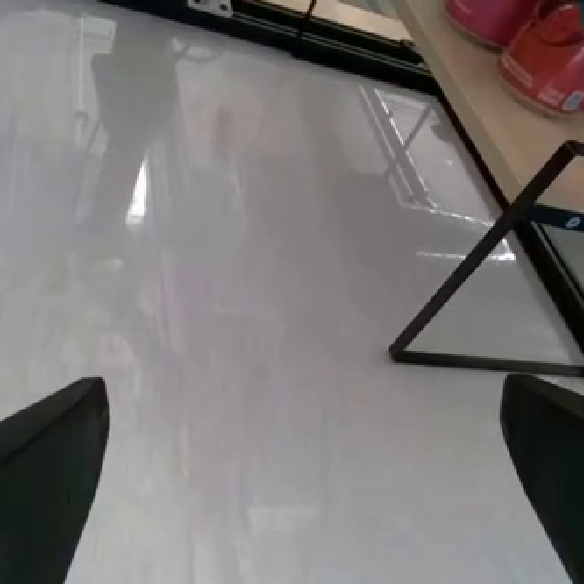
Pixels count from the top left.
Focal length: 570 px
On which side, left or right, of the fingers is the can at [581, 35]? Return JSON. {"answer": "right"}
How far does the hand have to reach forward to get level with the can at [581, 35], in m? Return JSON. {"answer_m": 0.279}
